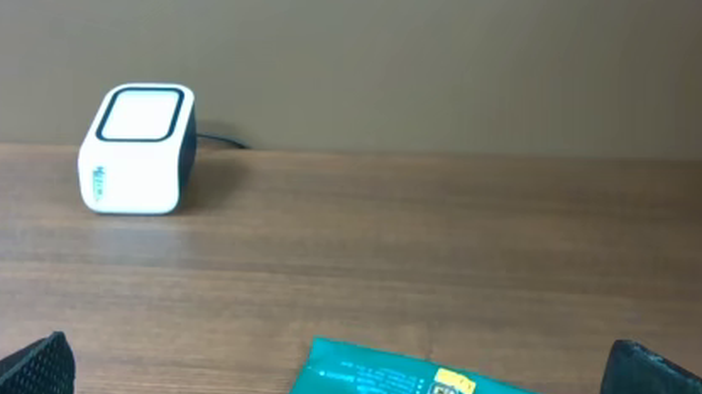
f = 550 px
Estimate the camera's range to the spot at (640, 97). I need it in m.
0.62

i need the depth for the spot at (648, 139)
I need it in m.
0.65

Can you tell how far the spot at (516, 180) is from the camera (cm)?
59

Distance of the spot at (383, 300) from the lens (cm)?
41

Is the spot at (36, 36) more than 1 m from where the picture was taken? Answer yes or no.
no

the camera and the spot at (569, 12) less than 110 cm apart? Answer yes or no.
yes

